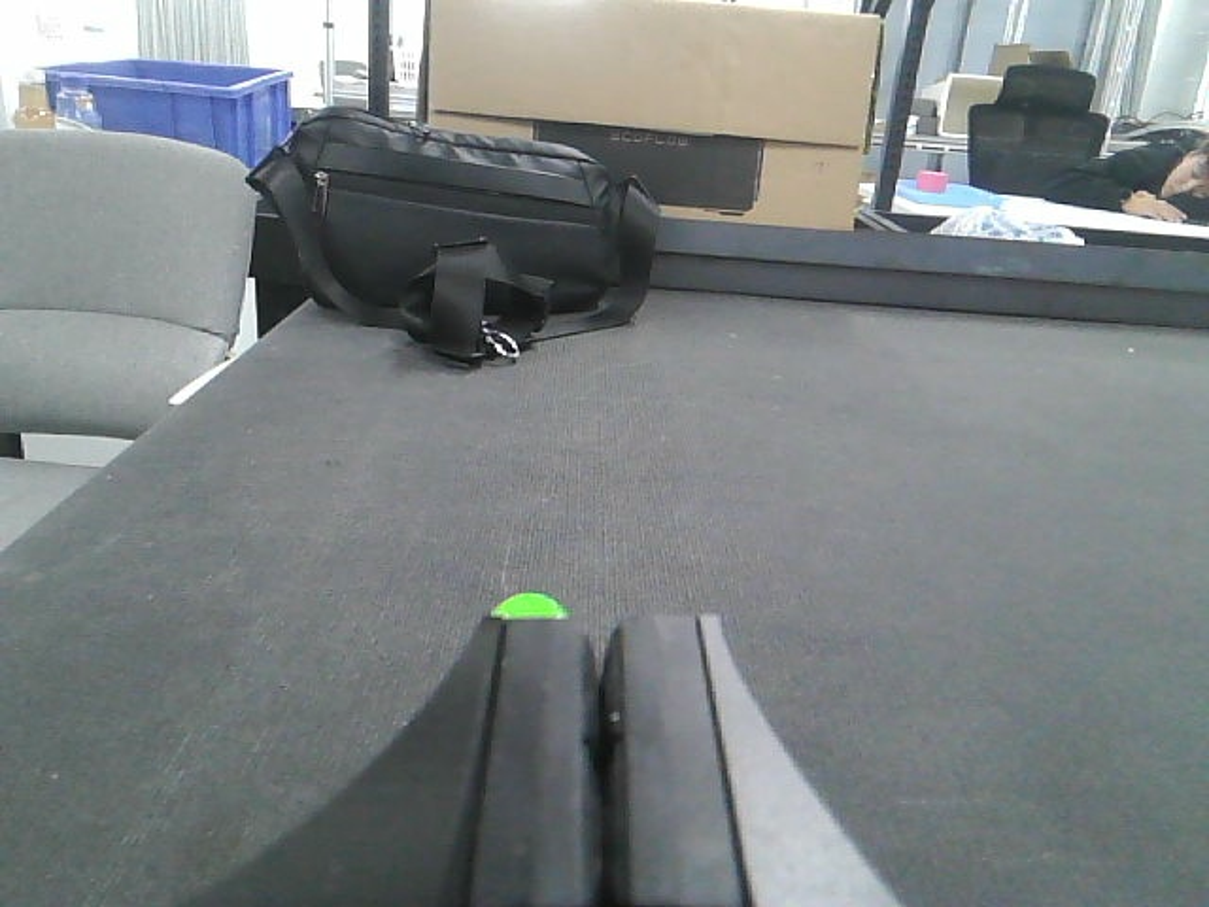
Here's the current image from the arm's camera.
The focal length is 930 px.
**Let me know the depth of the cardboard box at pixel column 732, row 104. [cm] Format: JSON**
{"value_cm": 95.4}

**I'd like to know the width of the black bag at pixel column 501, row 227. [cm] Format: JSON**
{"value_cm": 33.2}

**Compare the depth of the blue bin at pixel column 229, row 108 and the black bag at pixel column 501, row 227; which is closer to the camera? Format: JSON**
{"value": "black bag"}

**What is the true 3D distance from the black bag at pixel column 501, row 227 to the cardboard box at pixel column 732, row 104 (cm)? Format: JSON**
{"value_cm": 29.5}

